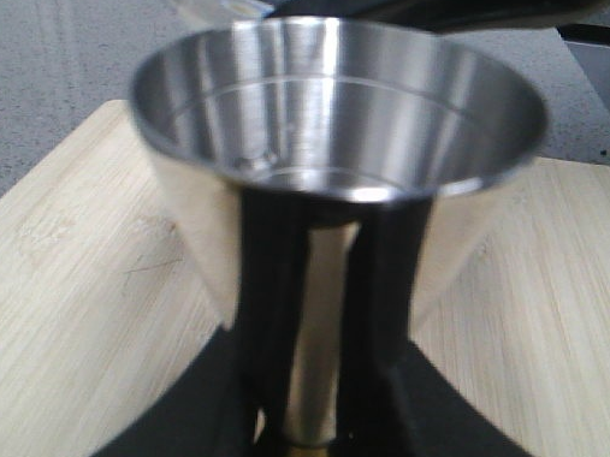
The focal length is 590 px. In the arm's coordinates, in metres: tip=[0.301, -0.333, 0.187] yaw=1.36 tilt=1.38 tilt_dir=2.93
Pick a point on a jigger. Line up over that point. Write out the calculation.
Jigger: pixel (336, 159)
Going straight down, the gripper lands at: (309, 340)
Offset right in the picture ≈ 0.003 m
Offset up in the picture ≈ -0.003 m
Picture right, in the arm's axes = (cos(yaw), sin(yaw)) = (cos(1.36), sin(1.36)) = (0.209, 0.978)
Picture up, in the arm's axes = (-sin(yaw), cos(yaw)) = (-0.978, 0.209)
Move = offset right × picture right + offset up × picture up = 0.003 × (0.209, 0.978) + (-0.003) × (-0.978, 0.209) = (0.004, 0.002) m
Goal = tip + move = (0.301, -0.333) + (0.004, 0.002) = (0.305, -0.331) m
Length of the move = √(0.004² + 0.002²) = 0.004 m
Lined up to begin with (within 0.02 m)? 0.004 < 0.02, so yes
